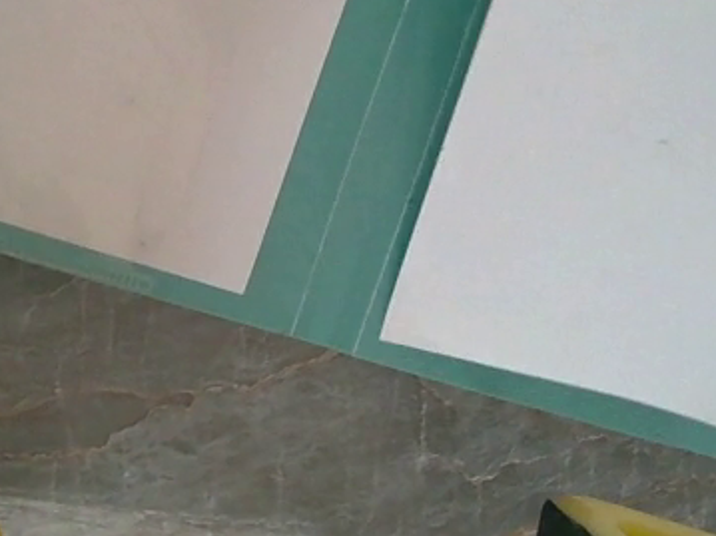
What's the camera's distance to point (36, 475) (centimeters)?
19.8
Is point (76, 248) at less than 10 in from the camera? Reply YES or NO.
YES
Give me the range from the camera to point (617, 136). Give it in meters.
0.266
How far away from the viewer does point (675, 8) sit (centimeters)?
26.8
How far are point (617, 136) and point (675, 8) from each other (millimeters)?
46
